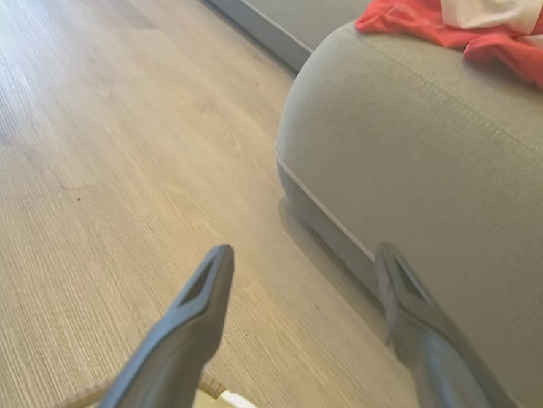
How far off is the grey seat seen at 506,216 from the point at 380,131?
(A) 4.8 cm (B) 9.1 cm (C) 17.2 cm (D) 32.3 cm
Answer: (C)
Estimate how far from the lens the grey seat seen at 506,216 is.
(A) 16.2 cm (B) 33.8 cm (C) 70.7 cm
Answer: (B)
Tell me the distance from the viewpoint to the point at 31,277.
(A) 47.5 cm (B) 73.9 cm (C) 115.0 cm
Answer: (A)
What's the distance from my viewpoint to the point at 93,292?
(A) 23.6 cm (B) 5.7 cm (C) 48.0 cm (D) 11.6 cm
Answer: (C)
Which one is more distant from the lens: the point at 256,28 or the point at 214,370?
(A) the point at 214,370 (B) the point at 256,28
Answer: (B)
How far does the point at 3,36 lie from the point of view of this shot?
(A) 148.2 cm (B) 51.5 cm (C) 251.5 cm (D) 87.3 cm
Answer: (D)
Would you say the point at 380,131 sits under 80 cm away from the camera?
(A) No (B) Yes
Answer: (B)
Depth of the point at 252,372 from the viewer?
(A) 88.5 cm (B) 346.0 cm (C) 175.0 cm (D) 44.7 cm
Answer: (D)
